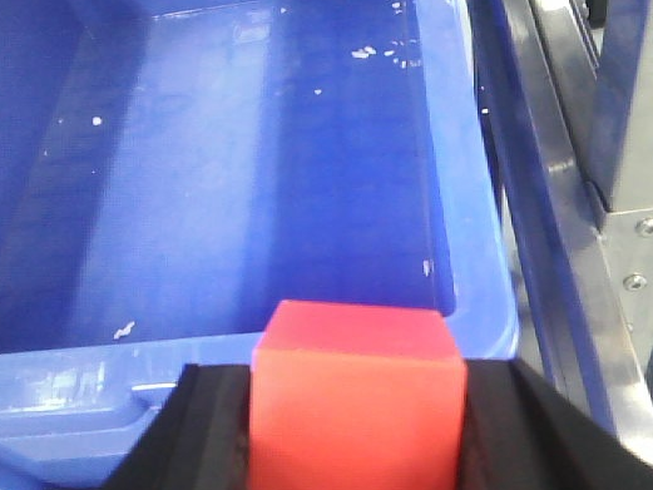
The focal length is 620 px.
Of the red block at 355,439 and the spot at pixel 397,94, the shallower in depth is the red block at 355,439.
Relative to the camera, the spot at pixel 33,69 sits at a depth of 52 centimetres.
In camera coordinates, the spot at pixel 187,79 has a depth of 54 centimetres.
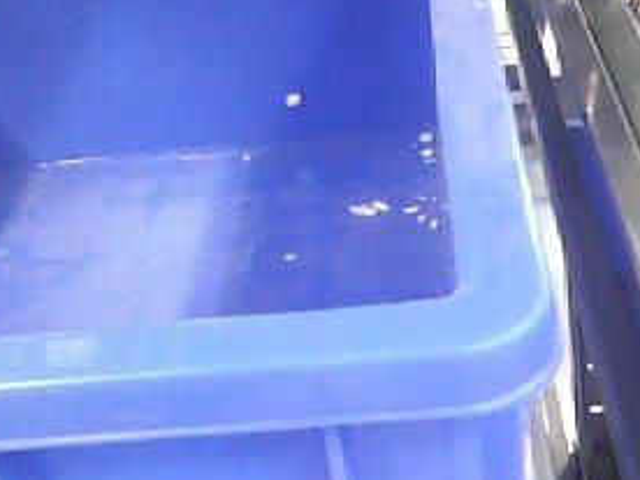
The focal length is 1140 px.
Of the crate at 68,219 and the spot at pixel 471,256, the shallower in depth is the spot at pixel 471,256.
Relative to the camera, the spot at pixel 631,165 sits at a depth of 59 centimetres.
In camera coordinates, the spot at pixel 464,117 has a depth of 27 centimetres.
